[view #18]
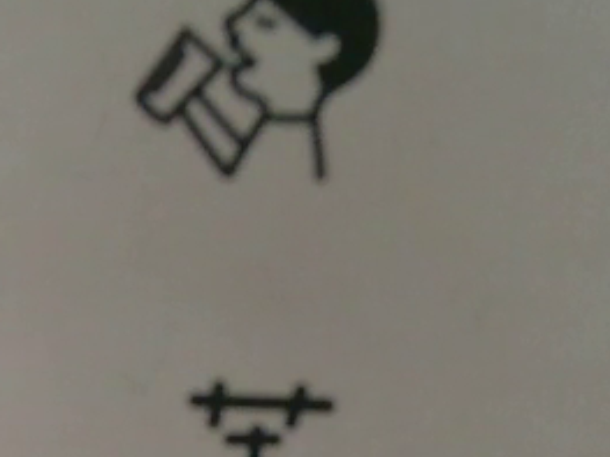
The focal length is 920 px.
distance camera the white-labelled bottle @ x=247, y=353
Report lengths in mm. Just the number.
50

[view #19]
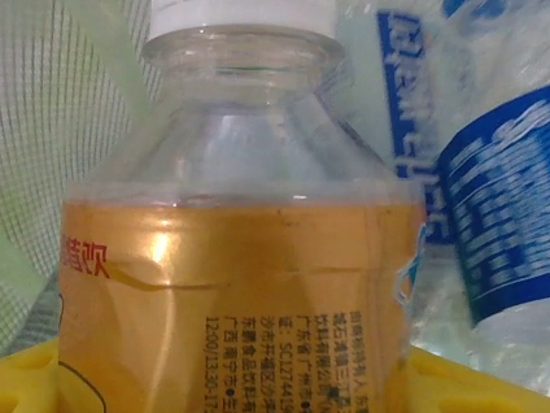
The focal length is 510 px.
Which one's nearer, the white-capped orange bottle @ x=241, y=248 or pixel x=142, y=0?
white-capped orange bottle @ x=241, y=248

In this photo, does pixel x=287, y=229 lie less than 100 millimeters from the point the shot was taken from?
Yes.

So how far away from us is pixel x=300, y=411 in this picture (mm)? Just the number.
56

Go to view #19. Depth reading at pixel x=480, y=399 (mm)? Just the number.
75

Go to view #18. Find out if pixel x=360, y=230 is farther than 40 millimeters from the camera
Yes.

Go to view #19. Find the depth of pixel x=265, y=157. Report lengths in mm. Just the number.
64

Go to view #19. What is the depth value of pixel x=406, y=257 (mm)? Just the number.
65

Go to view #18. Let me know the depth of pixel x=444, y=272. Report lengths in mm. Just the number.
52

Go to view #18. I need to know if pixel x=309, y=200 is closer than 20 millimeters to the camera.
No.

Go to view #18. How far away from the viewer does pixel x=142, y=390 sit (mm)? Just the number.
49

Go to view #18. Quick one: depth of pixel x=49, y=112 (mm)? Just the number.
48

